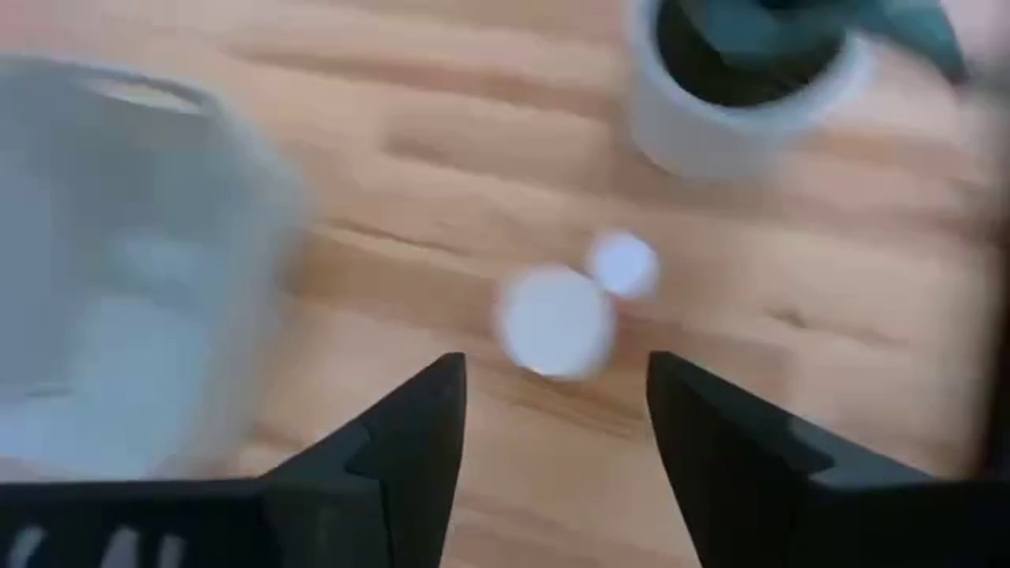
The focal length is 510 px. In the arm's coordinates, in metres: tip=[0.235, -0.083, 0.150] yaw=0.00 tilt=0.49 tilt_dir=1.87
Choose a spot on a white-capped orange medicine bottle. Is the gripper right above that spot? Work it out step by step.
White-capped orange medicine bottle: at (554, 321)
Where the gripper would land: (579, 357)
Gap right in the image ≈ -0.010 m
Gap up in the image ≈ 0.014 m
Image right, in the arm's axes = (cos(yaw), sin(yaw)) = (cos(0.00), sin(0.00)) = (1.000, 0.000)
Image up, in the arm's axes = (-sin(yaw), cos(yaw)) = (0.000, 1.000)
Move = gap right × image right + gap up × image up = -0.010 × (1.000, 0.000) + 0.014 × (0.000, 1.000) = (-0.010, 0.014) m
New position = tip + move = (0.235, -0.083) + (-0.010, 0.014) = (0.225, -0.069) m
Length of the move = √((-0.010)² + 0.014²) = 0.017 m
Lined up (within 0.02 m)? 0.017 < 0.02, so yes
